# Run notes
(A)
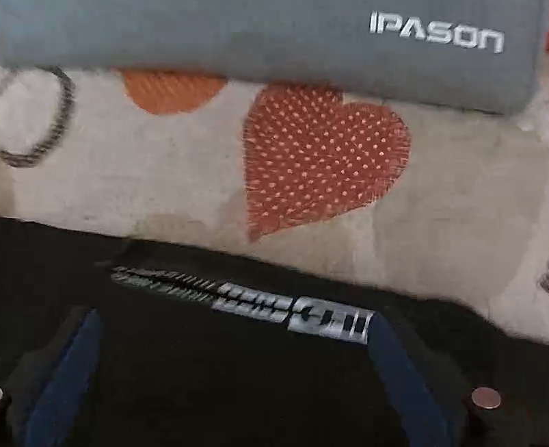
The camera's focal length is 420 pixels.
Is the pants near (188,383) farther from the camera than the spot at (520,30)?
no

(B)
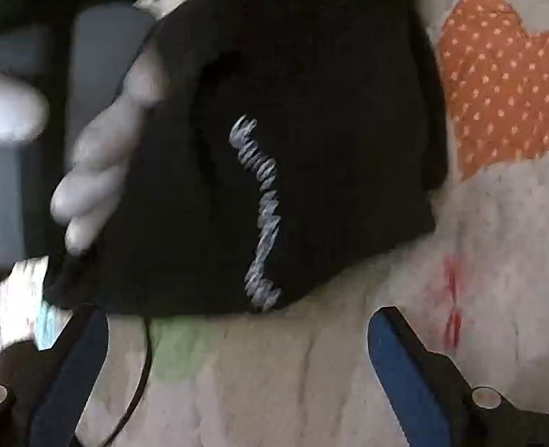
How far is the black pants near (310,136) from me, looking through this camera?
13.9 centimeters

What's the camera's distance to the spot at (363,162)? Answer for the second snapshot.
12.6 centimeters

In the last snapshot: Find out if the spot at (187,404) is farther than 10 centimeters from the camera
yes

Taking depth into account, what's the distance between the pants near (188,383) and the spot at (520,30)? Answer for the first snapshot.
23.2 centimeters

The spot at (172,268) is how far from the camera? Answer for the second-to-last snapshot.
18.1 centimeters

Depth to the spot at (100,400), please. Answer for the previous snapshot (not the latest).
14.6 centimeters

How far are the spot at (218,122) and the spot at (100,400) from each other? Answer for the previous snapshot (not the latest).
15.3 centimeters

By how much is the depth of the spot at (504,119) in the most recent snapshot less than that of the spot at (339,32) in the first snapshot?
10.0 centimeters

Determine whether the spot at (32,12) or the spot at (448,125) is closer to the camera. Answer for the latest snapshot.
the spot at (32,12)

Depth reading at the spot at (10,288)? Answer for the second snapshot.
61.5 centimeters

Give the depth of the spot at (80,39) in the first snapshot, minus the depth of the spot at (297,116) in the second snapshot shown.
9.7 centimeters

